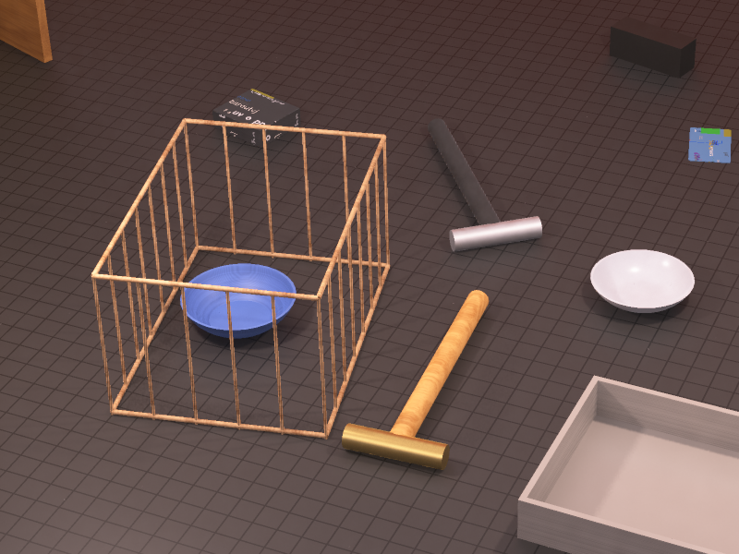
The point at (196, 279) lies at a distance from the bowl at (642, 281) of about 0.52 m.
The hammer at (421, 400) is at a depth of 2.00 m.
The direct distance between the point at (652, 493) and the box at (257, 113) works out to 0.88 m.
